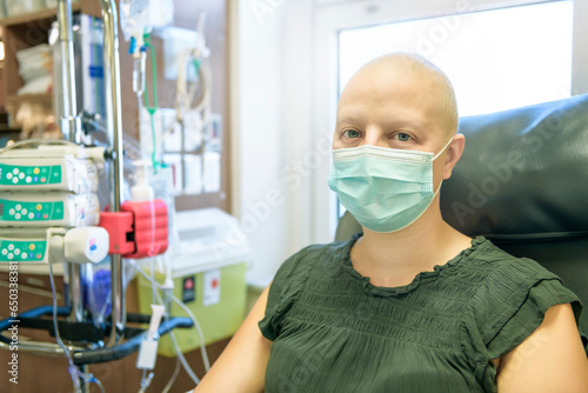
the surgical face mask camera distance = 1018 millimetres
point-to-point distance the ruffled sleeve at (286, 291)–the surgical face mask at (383, 185) = 221 millimetres
viewer distance to the ruffled sleeve at (286, 291) = 1110 millimetres
camera range to the surface at (567, 160) = 1013 millimetres
sensor-to-surface at (406, 61) distance = 1019 millimetres
the surface at (555, 333) depth from viewpoint = 908 millimetres
distance camera to the surface at (355, 300) = 1039 millimetres
